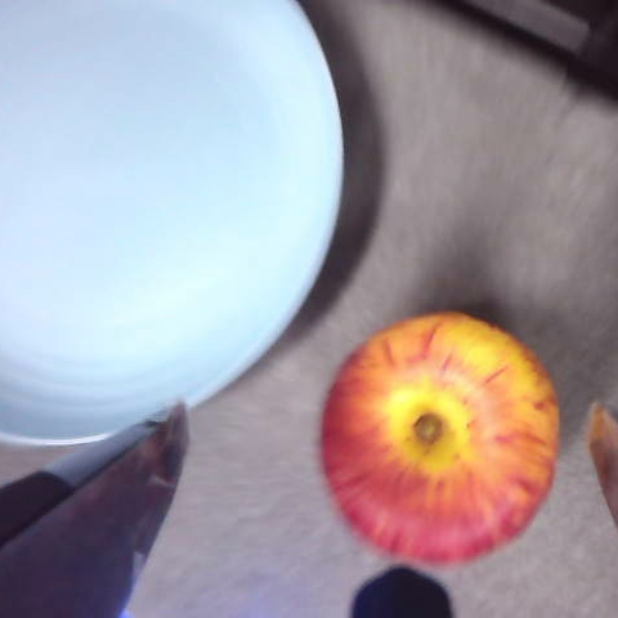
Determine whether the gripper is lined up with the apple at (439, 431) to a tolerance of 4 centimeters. Yes.
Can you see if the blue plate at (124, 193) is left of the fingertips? Yes.
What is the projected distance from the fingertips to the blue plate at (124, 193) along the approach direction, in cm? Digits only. 11.3
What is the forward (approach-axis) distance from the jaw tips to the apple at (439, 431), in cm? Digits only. 1.2
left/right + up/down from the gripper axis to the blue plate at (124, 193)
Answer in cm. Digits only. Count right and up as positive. -10.4, 3.1
